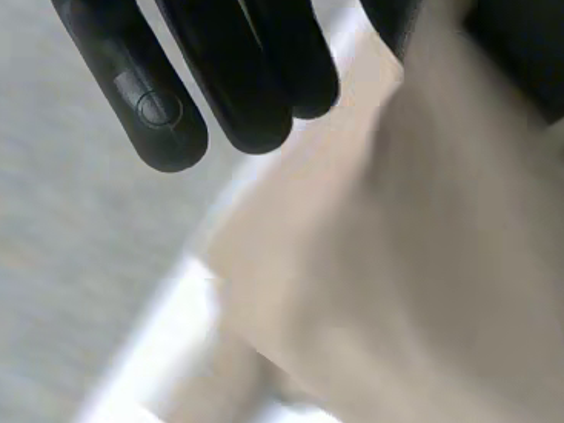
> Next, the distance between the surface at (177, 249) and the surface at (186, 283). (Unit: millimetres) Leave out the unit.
61
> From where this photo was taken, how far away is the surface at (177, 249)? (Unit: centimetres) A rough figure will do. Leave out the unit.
70
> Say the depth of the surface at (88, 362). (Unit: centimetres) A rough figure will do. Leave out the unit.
69
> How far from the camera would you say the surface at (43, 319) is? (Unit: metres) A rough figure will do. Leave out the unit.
0.67
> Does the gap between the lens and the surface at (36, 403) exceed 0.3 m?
Yes
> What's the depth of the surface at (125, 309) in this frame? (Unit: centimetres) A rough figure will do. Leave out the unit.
70
